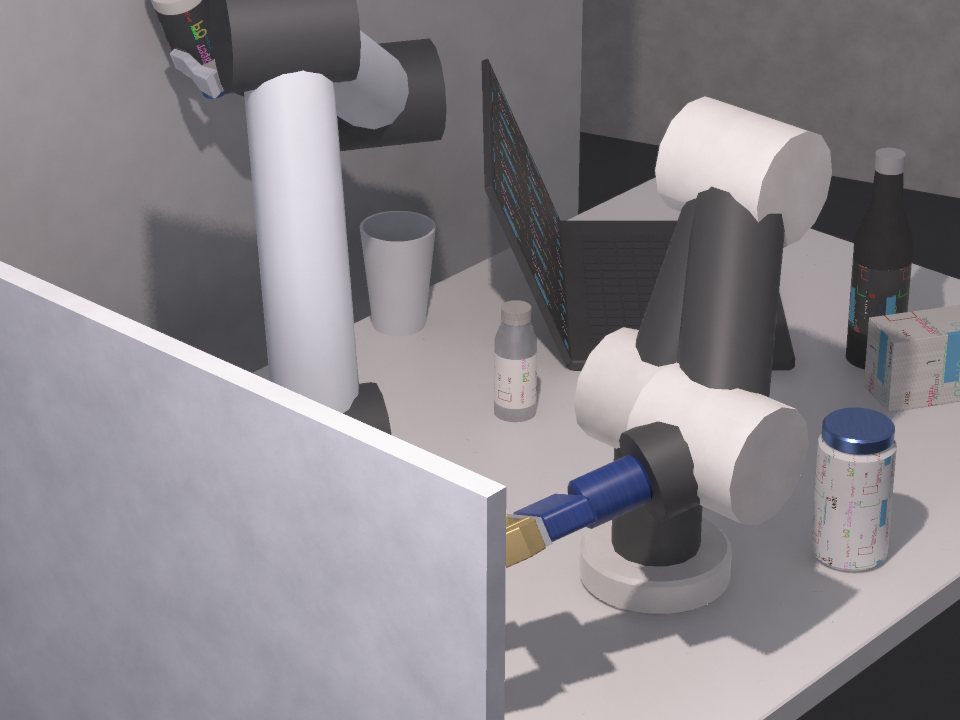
- dist the jar near x=853, y=489 to the surface at x=643, y=525: 19 centimetres.
- the surface at x=643, y=525 z distance from camera: 240 centimetres.
- viewer distance to the surface at x=762, y=170: 229 centimetres.
- depth order the jar near x=853, y=489 vs the cup near x=398, y=269 - farther: The cup.
- the bottle near x=880, y=255 depth estimate: 276 centimetres.
- the surface at x=23, y=379 depth (from camera): 218 centimetres.
- camera-to-surface at x=568, y=213 distance: 337 centimetres.
